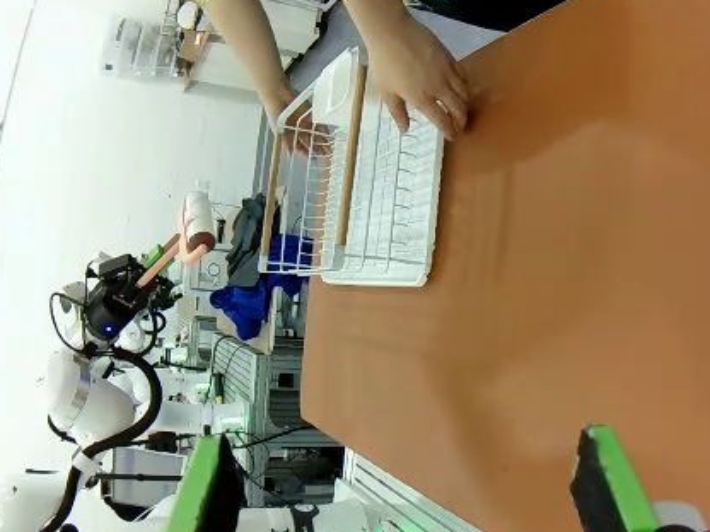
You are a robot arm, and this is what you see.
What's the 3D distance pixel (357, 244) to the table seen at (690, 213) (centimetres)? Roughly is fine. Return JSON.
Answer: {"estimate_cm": 71}
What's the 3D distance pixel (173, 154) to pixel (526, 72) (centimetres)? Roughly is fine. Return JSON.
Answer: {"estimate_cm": 426}
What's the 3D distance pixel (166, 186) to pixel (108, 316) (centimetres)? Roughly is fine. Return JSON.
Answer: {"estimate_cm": 382}
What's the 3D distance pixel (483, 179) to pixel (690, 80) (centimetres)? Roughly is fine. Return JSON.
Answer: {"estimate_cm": 32}
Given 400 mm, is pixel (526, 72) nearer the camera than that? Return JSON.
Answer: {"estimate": false}
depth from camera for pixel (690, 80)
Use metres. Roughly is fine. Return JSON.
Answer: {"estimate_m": 0.45}
